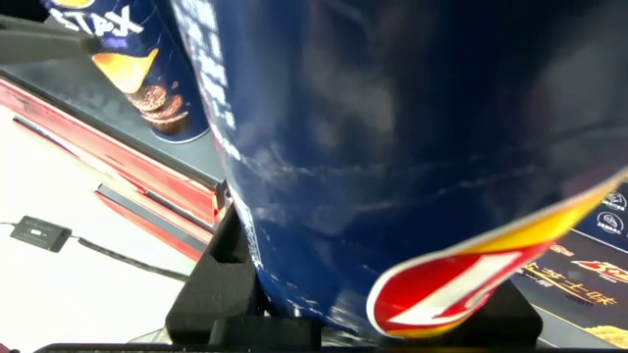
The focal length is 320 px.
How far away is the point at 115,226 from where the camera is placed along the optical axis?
120.0 centimetres

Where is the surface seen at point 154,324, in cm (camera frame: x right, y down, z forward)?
(-55.0, 51.8, 111.3)

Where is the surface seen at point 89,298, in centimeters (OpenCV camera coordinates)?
(-78.4, 43.2, 112.2)

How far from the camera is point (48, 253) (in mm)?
1162

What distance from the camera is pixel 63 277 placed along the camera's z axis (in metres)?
1.139

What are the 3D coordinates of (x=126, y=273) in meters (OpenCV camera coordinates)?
(-0.672, 0.351, 1.152)

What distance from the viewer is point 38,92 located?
13.84 inches

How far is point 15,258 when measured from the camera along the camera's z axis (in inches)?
45.38

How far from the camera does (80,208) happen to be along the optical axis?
1218mm

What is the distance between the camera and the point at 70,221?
1.200 m

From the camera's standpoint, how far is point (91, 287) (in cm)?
113.3

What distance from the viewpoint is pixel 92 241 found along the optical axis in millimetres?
1180
